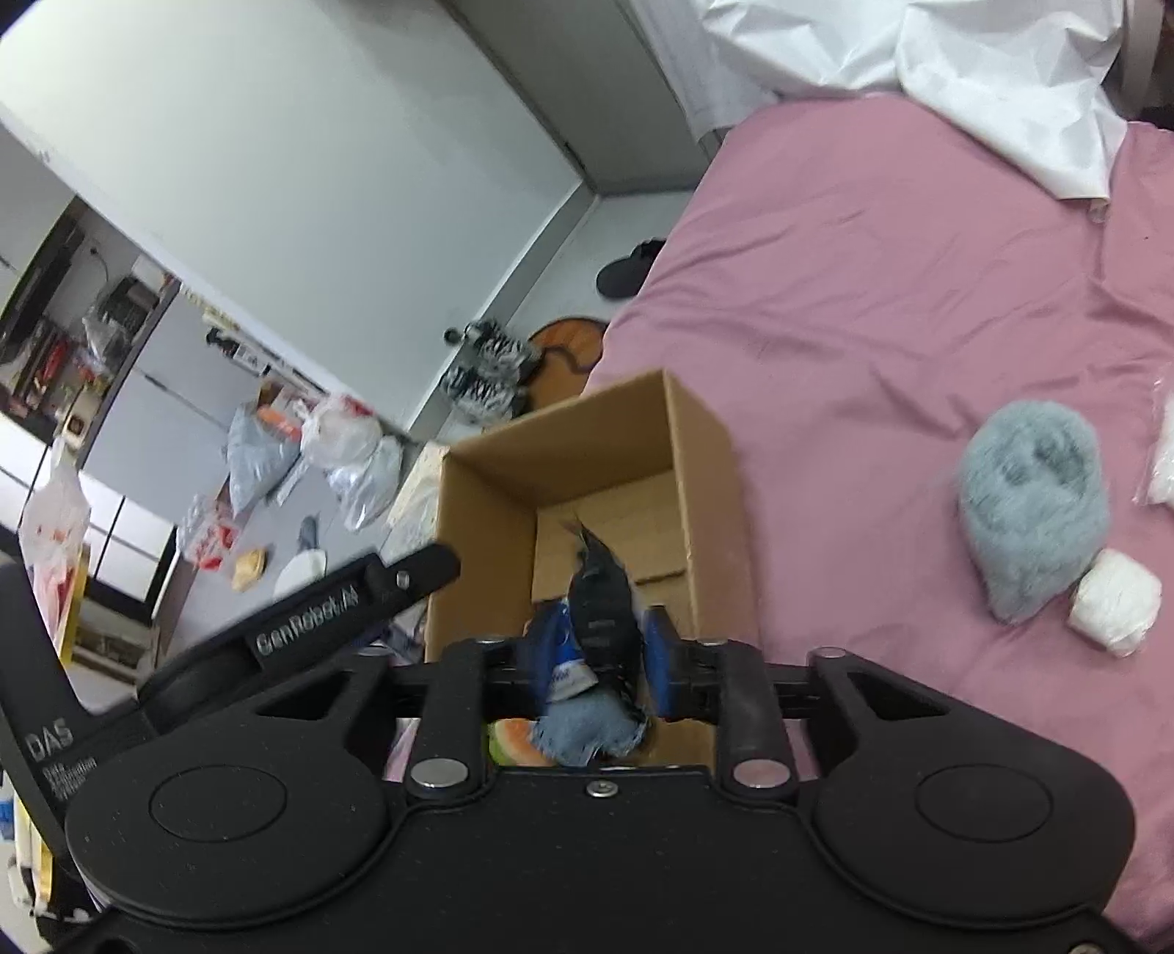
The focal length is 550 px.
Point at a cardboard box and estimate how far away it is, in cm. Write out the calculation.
Pixel: (633, 459)
Edge pixels: (438, 520), (742, 506)
Size in pixels = √((742 − 438)² + (520 − 506)²) = 304 px
Real size ≈ 17.2 cm
Distance = focal length × real size ÷ size in pixels = 550 × 17.2 ÷ 304 = 31.1 cm
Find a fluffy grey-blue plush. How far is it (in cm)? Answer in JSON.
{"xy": [1033, 494], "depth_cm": 17.7}
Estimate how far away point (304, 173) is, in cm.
92.0
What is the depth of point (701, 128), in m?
0.670
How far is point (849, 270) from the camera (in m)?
0.344
